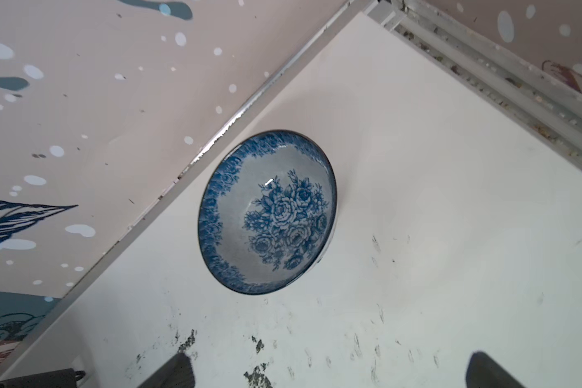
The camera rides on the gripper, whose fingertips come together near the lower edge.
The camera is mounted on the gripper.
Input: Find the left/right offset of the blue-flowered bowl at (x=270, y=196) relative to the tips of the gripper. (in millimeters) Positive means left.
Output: 58
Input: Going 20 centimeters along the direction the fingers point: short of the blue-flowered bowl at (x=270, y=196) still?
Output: no
